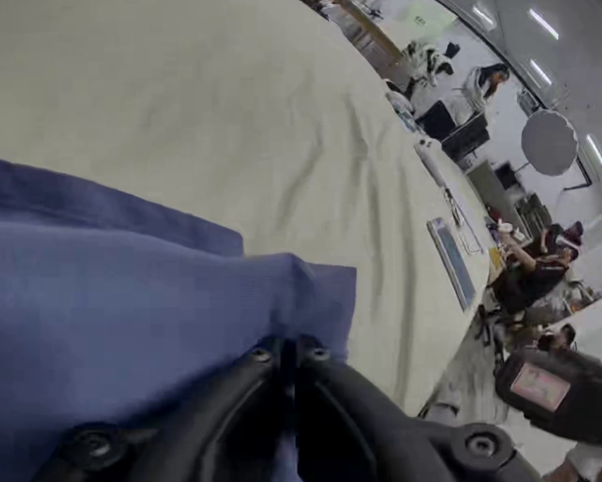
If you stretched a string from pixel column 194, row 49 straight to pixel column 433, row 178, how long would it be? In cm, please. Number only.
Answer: 54.7
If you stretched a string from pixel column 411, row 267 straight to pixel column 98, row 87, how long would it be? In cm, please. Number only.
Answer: 33.0
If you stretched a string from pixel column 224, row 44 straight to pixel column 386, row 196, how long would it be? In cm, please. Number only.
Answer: 26.3
